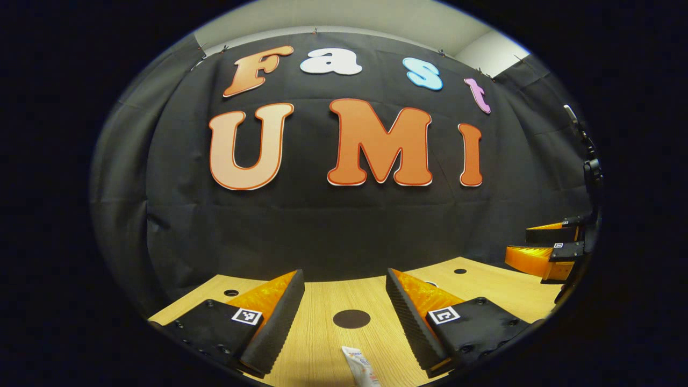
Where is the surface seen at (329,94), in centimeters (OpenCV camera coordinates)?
(-4.6, -38.9, 47.7)

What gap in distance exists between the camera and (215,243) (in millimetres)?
478

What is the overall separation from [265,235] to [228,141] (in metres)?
0.38

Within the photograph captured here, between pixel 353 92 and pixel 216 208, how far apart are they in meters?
0.65

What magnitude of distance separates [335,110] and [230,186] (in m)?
0.43

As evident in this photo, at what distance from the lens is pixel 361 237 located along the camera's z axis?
1.703ft

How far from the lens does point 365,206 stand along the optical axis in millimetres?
512

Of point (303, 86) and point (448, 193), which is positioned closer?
point (303, 86)

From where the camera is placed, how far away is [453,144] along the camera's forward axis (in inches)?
21.21

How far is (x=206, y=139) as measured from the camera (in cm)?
44.7

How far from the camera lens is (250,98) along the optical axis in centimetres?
44.9

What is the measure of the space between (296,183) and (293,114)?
25.1 cm

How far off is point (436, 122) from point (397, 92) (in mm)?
196

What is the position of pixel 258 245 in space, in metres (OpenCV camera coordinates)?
(-0.271, 0.174, 0.487)

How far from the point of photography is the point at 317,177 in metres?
0.50

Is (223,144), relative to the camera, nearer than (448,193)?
Yes

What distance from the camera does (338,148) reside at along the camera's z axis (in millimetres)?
493

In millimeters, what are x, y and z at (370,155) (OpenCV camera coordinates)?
(84, -149, 507)

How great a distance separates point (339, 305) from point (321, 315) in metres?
0.07

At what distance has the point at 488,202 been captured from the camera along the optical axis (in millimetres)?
584

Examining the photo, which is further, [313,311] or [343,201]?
[343,201]
